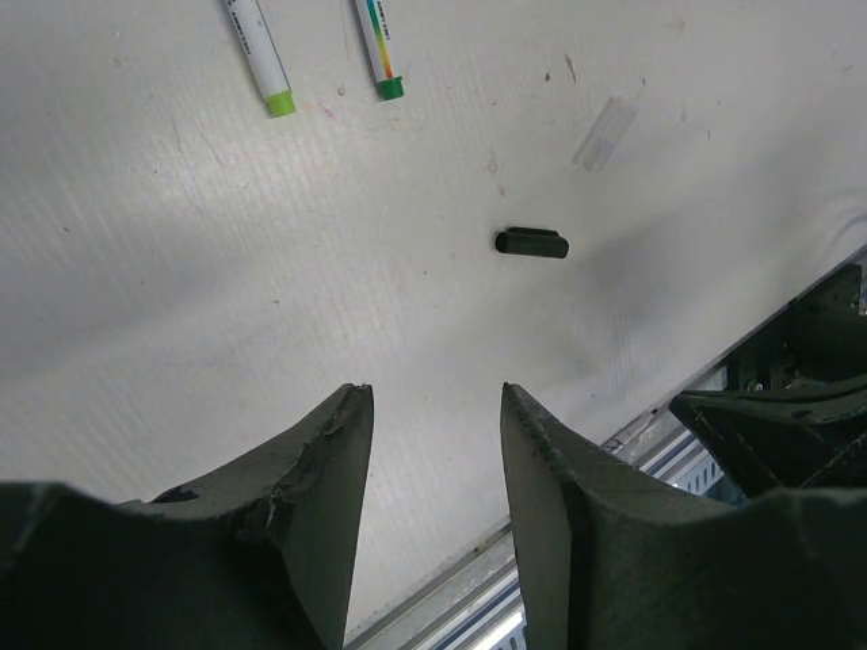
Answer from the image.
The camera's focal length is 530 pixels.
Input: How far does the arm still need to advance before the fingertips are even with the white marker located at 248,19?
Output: 11.6 cm
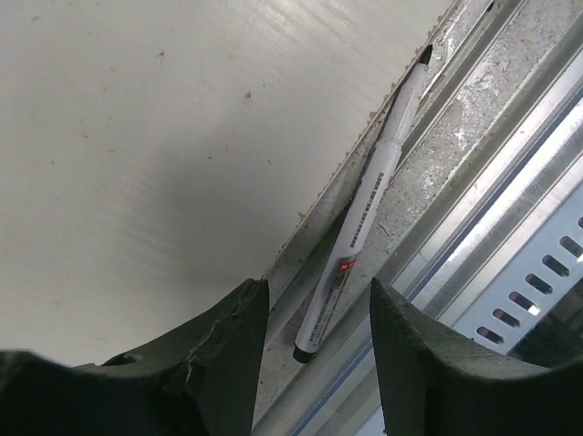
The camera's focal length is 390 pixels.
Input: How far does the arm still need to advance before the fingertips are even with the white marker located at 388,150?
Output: 3.3 cm
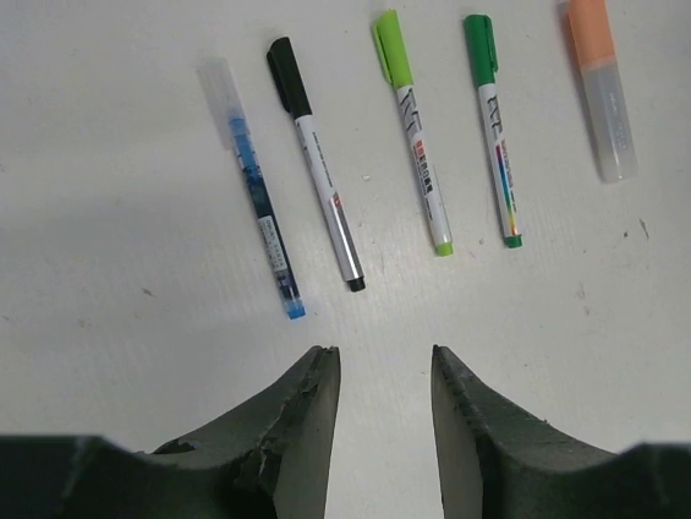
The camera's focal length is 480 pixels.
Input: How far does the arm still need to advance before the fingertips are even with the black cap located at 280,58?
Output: 17.7 cm
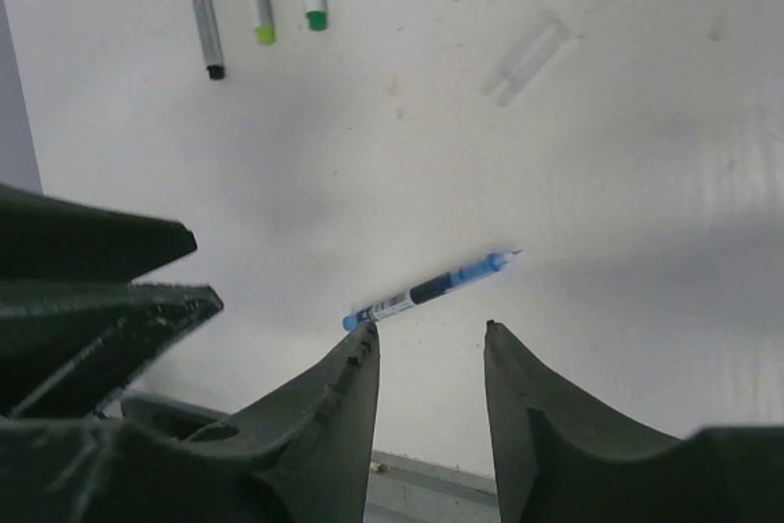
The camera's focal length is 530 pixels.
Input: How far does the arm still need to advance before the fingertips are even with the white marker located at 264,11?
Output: 23.6 cm
